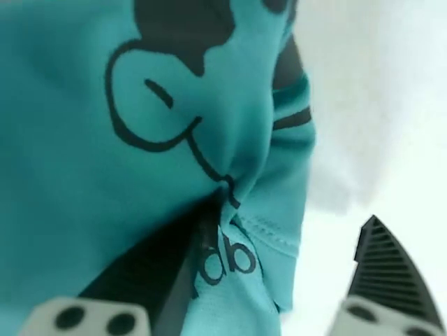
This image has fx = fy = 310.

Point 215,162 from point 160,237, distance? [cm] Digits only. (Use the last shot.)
3.2

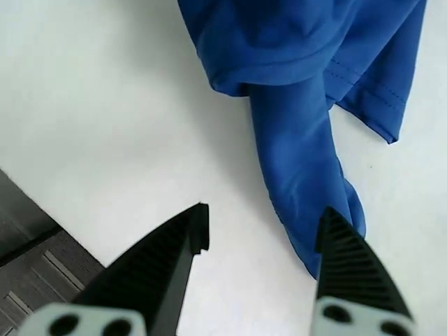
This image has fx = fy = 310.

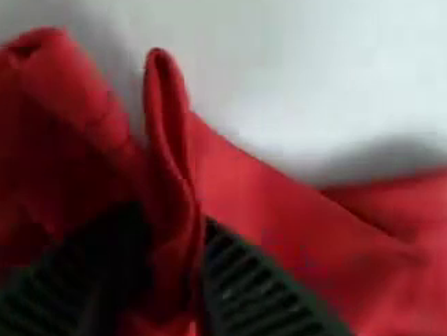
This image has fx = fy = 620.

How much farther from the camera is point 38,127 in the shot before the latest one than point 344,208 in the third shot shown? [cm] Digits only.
6.5

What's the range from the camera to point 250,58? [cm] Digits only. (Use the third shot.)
14.8

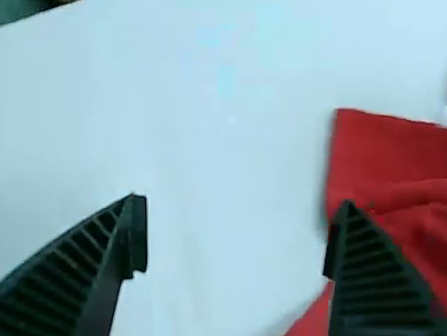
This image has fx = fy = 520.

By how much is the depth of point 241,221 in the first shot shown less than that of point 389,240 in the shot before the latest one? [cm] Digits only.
3.3

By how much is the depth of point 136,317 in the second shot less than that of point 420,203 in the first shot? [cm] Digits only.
5.1

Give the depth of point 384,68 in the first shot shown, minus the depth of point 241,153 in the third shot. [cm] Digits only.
-4.4

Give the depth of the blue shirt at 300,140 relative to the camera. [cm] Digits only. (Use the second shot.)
16.8

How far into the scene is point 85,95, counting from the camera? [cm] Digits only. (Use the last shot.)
42.5

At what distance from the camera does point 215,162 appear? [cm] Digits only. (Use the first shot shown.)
11.3

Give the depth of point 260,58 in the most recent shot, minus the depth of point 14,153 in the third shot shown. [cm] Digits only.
27.1

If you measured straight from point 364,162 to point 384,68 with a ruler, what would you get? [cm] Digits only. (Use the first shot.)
3.3

